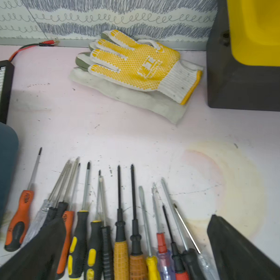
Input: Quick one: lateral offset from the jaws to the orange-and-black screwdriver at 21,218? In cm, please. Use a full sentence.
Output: To line the gripper up with the orange-and-black screwdriver at 21,218, it needs to move 18.5 cm left.
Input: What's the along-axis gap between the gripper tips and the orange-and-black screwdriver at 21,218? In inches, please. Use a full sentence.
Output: Along where the gripper points, the separation between its tips and the orange-and-black screwdriver at 21,218 is 4.2 in.
